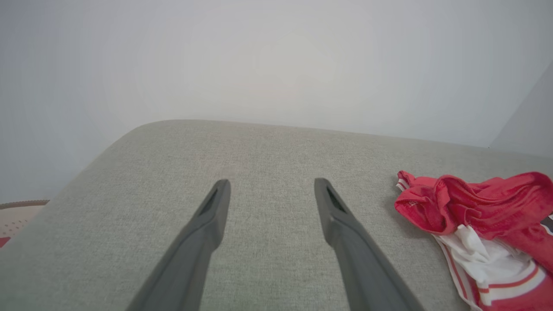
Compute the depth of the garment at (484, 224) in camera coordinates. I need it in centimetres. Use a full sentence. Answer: From the viewpoint of this photo, the garment at (484, 224) is 19.5 cm away.
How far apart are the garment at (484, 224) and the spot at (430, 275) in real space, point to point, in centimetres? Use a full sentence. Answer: In the real scene, the garment at (484, 224) and the spot at (430, 275) are separated by 7.3 cm, point to point.
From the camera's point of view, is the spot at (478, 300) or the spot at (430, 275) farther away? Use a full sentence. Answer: Comparing how far the spot at (430, 275) and the spot at (478, 300) are from the camera, the farther is the spot at (430, 275).
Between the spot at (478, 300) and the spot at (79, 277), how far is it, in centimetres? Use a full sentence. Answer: The spot at (79, 277) and the spot at (478, 300) sit about 33.6 cm from each other.
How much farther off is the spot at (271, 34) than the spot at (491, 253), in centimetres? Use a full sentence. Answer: The difference in camera distance, the spot at (271, 34) minus the spot at (491, 253), is 28.7 cm.
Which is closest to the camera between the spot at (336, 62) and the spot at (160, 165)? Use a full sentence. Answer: Between the spot at (160, 165) and the spot at (336, 62), the nearer to the camera turns out to be the spot at (160, 165).
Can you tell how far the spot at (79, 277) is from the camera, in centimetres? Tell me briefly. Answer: The depth of the spot at (79, 277) is 17.4 cm.
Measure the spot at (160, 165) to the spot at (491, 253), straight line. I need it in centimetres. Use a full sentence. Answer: The actual distance between the spot at (160, 165) and the spot at (491, 253) is close to 39.0 cm.
